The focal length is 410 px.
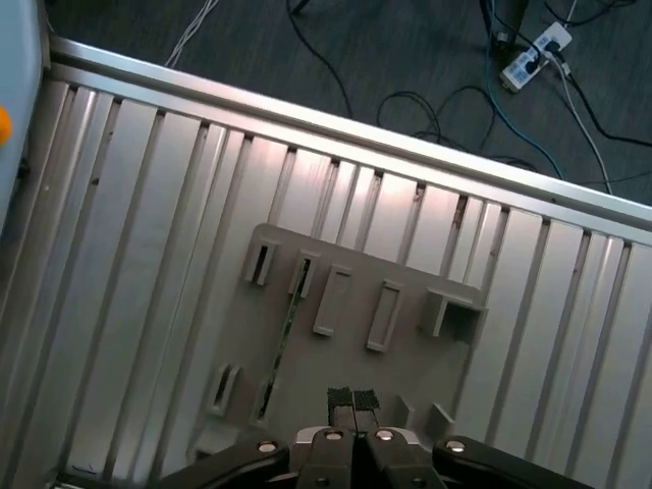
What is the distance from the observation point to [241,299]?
1.136 ft

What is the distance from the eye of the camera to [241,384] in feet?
1.129

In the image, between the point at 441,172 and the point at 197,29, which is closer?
the point at 441,172

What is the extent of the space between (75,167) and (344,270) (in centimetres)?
25.2

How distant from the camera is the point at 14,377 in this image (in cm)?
34.3

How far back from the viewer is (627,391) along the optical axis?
362mm

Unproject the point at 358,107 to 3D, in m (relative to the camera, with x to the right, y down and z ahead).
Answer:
(0.100, -0.423, 1.191)

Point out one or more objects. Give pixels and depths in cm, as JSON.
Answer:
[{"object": "grey holder tray", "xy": [408, 347], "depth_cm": 34.9}]

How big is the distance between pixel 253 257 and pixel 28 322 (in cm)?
20.7

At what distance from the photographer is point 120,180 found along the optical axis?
0.350 metres

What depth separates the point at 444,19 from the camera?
1.206 m

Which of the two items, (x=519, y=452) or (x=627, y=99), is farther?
(x=627, y=99)

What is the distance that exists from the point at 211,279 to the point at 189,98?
16.3 cm

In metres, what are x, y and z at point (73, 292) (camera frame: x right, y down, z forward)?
(-0.217, 0.037, 0.346)

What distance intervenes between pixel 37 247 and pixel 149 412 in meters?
0.173

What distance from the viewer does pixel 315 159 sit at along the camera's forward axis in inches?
14.07

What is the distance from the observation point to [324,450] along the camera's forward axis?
0.108 m
